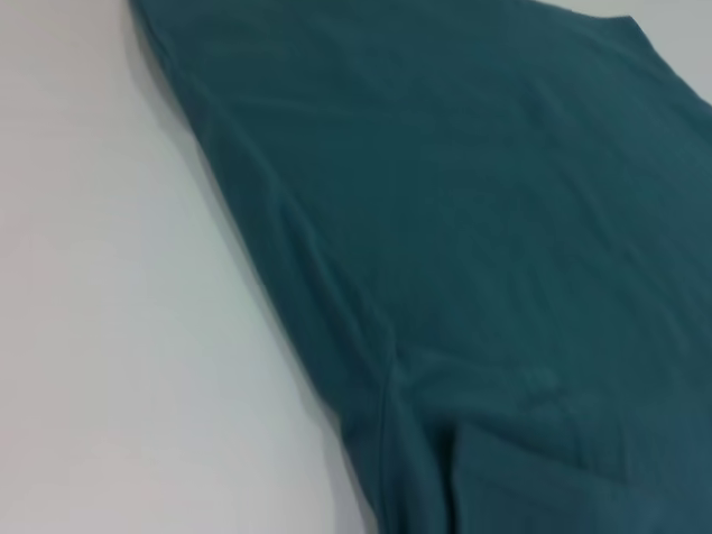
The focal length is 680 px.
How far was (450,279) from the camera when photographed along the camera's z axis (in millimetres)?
337

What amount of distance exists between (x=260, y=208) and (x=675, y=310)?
241 millimetres

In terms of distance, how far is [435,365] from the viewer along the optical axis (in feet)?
0.938

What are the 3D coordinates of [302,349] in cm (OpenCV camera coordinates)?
(-2.2, 3.3, 27.2)

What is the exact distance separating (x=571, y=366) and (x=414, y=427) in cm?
10.6

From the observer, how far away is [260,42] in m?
0.431

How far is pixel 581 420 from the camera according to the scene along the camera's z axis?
0.269m

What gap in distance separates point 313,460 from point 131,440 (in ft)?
0.204

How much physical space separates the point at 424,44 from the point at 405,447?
1.188ft

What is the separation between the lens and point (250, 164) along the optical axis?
0.339 m

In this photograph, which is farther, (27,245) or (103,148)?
(103,148)

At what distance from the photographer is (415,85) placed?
469 millimetres

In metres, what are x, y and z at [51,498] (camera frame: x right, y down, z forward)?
(-0.090, 0.068, 0.202)

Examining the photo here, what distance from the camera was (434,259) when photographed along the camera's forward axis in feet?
1.131

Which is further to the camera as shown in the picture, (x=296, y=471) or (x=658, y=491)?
(x=658, y=491)

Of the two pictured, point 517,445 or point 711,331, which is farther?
point 711,331

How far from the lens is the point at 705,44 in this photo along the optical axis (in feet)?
2.631

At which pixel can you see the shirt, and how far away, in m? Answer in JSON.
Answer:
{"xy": [501, 223], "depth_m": 0.389}
